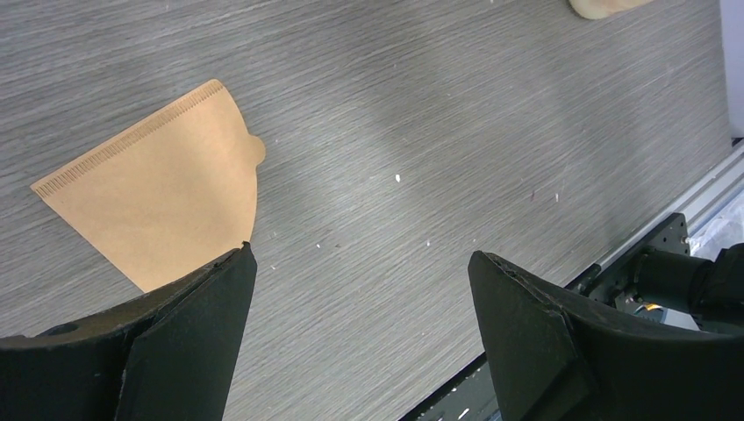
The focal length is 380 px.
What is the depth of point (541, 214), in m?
0.374
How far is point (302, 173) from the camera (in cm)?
26.2
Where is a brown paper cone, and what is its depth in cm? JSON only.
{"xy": [153, 195], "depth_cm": 22.2}
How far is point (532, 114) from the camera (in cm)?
35.4
